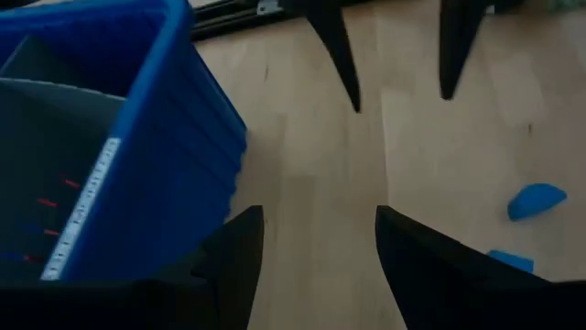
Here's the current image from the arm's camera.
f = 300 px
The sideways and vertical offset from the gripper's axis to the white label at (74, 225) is 5.4 inches to the left and 1.4 inches down.
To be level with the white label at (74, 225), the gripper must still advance 2.0 inches.
